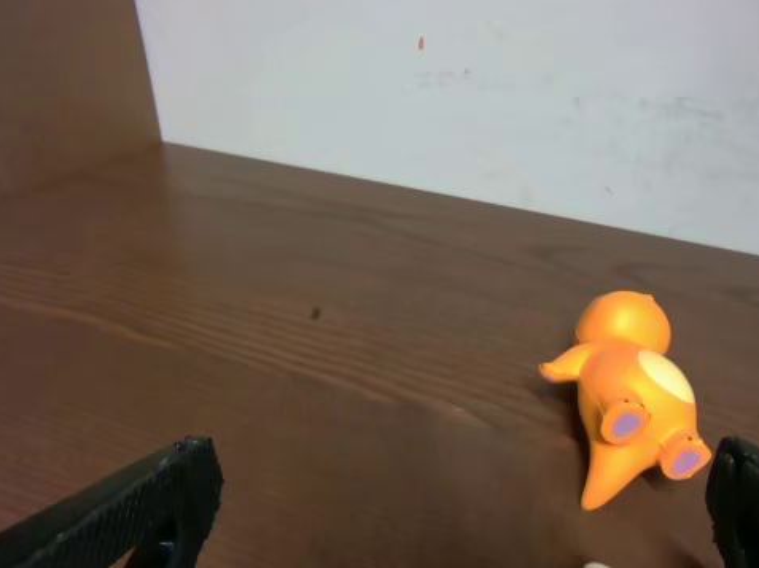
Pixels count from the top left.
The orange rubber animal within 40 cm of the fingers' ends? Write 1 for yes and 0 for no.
1

